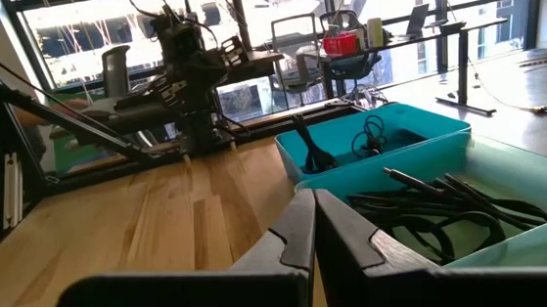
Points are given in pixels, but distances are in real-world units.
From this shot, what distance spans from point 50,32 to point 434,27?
3.755m

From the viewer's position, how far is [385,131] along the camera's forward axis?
1.952 ft

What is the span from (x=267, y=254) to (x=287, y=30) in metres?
3.564

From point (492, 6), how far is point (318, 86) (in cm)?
305.5

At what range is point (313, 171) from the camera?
1.730ft

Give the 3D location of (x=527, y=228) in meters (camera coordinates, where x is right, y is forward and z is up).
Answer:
(0.248, 0.297, -0.073)

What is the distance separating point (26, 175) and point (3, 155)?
56 mm

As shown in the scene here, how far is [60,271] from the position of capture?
0.435 metres

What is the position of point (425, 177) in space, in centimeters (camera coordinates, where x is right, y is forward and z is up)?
(20.5, 42.0, -3.2)

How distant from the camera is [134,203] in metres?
0.581

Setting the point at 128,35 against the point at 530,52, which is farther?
the point at 530,52

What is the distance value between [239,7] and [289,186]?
49.22 inches

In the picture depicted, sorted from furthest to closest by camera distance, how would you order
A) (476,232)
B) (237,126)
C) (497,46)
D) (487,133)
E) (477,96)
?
(497,46) → (477,96) → (487,133) → (237,126) → (476,232)

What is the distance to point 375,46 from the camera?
244.5cm

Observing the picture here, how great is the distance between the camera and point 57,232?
54.0 cm

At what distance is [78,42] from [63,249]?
3571 millimetres

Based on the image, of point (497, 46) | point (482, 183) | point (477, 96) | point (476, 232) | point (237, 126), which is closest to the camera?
point (476, 232)

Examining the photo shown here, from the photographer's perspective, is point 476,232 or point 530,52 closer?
point 476,232

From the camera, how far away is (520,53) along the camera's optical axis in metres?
4.496

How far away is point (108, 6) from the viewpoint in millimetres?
3292

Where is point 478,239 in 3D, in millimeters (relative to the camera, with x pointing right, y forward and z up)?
(215, 321, -90)

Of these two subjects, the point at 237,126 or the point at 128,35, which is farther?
the point at 128,35

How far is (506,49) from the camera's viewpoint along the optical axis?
14.731ft
